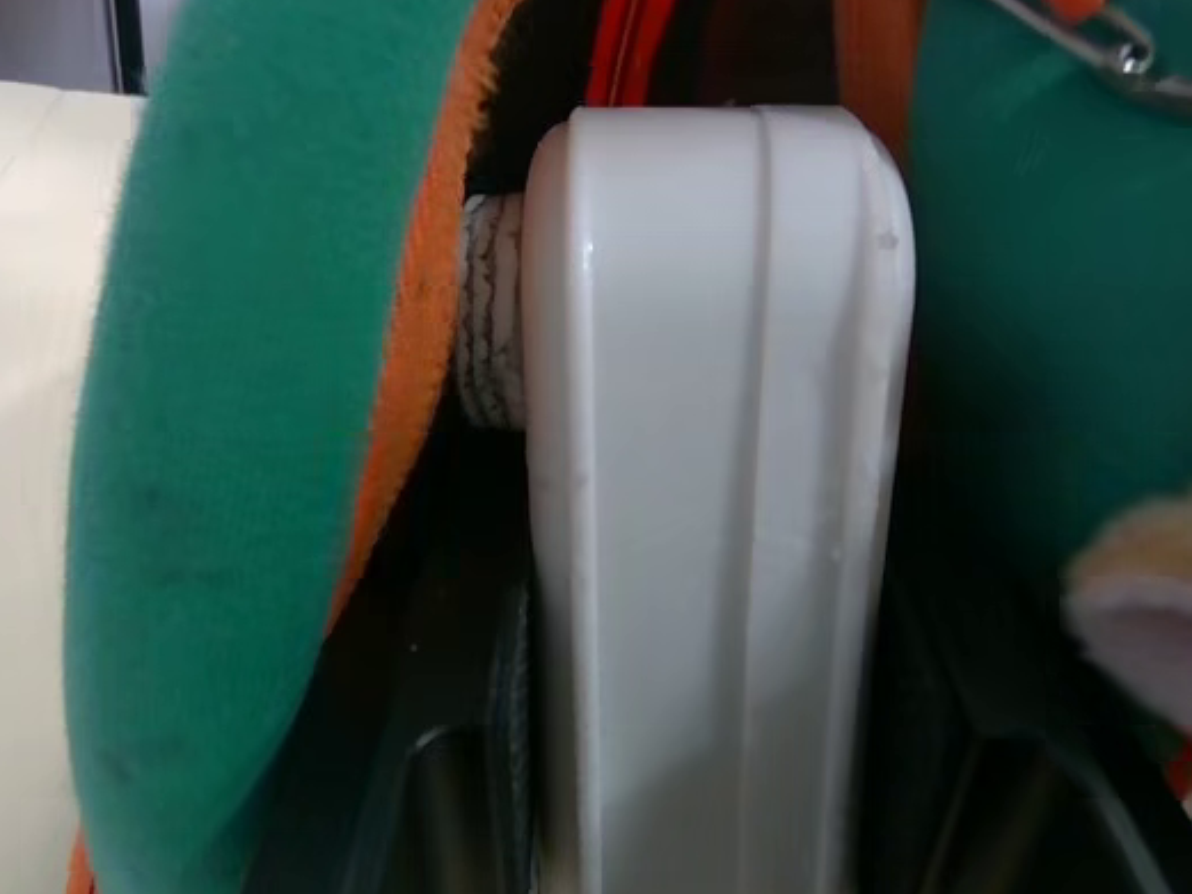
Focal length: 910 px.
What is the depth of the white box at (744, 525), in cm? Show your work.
Real size ≈ 2.5 cm
Endpoints: (531, 525), (886, 525)
Apparent size = 886 - 531 = 355 px
Distance = focal length · real size / apparent size = 910 · 2.5 / 355 = 6.4 cm
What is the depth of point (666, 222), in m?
0.060
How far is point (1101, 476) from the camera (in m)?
0.064
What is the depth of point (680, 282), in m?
0.060
